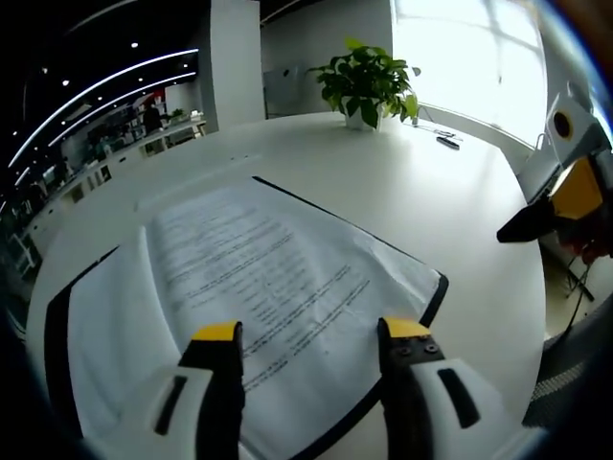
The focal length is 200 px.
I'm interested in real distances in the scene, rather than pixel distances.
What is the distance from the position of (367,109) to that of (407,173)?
341 mm

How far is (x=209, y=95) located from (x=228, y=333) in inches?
115.46

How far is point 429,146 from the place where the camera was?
527mm

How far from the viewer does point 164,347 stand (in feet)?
0.32

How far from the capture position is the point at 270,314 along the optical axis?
12.5 cm

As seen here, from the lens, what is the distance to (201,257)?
167mm

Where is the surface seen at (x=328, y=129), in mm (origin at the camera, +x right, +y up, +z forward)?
(66, 350, 643)

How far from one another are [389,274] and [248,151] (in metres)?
0.45

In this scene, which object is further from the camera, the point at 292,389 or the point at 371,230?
the point at 371,230

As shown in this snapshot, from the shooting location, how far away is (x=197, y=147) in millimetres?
606

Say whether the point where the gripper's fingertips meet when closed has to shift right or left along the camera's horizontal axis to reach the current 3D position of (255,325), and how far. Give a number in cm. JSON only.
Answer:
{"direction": "left", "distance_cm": 3.9}

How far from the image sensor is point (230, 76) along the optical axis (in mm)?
1904

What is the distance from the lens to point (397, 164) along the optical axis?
14.52 inches

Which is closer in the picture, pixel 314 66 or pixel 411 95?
pixel 411 95

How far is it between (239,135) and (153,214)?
51.8 centimetres

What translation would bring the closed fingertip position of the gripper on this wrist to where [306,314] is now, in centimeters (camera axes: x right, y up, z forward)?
(-0.5, 0.3, 1.0)

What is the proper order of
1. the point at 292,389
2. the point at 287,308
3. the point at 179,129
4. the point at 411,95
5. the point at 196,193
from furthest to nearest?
the point at 179,129, the point at 411,95, the point at 196,193, the point at 287,308, the point at 292,389

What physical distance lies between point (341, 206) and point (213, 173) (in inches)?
10.82

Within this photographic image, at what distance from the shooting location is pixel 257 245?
181 millimetres

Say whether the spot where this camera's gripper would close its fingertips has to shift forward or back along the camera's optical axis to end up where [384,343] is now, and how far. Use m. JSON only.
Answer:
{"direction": "back", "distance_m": 0.027}

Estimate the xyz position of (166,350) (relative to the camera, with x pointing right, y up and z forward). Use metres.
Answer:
(-0.100, -0.084, 0.096)

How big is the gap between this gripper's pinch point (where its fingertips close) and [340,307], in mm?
23

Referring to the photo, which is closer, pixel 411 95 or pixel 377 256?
pixel 377 256

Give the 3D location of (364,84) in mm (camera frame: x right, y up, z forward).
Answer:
(176, 461, 502)

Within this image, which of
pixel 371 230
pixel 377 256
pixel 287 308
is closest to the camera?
pixel 287 308

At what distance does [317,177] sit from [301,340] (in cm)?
25.5

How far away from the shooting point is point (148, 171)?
472mm
